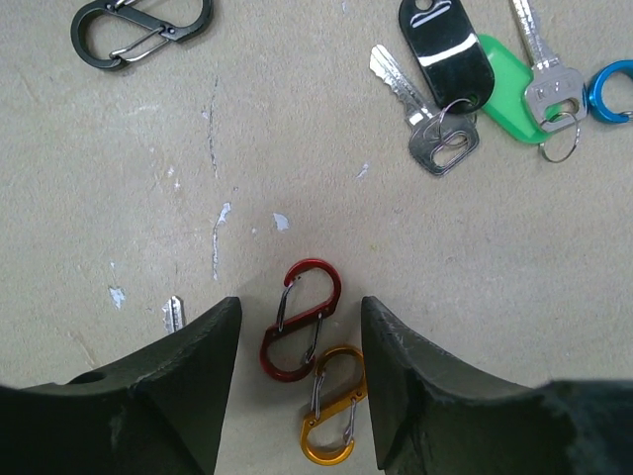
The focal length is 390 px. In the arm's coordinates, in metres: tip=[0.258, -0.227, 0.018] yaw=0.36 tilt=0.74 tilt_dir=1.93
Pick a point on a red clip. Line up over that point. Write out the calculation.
Red clip: pixel (317, 314)
Spot straight below the gripper: (300, 302)
Gap right in the image ≈ 0.007 m
Gap up in the image ≈ -0.005 m
Image right, in the arm's axes = (cos(yaw), sin(yaw)) = (cos(0.36), sin(0.36)) = (0.936, 0.352)
Image up, in the arm's axes = (-sin(yaw), cos(yaw)) = (-0.352, 0.936)
Move = gap right · image right + gap up · image up = 0.007 · (0.936, 0.352) + (-0.005) · (-0.352, 0.936) = (0.008, -0.002) m
Target = tip + move = (0.258, -0.227) + (0.008, -0.002) = (0.266, -0.229) m
Length of the move = √(0.008² + (-0.002)²) = 0.008 m
Lined up already (within 0.02 m)? 0.008 < 0.02, so yes
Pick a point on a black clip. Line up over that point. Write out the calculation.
Black clip: pixel (159, 29)
Spot straight below the gripper: (300, 302)
Gap right in the image ≈ -0.049 m
Gap up in the image ≈ 0.100 m
Image right, in the arm's axes = (cos(yaw), sin(yaw)) = (cos(0.36), sin(0.36)) = (0.936, 0.352)
Image up, in the arm's axes = (-sin(yaw), cos(yaw)) = (-0.352, 0.936)
Move = gap right · image right + gap up · image up = -0.049 · (0.936, 0.352) + 0.100 · (-0.352, 0.936) = (-0.081, 0.076) m
Target = tip + move = (0.258, -0.227) + (-0.081, 0.076) = (0.177, -0.151) m
Length of the move = √((-0.081)² + 0.076²) = 0.111 m
Lined up already (within 0.02 m)? 0.111 ≥ 0.02, so no
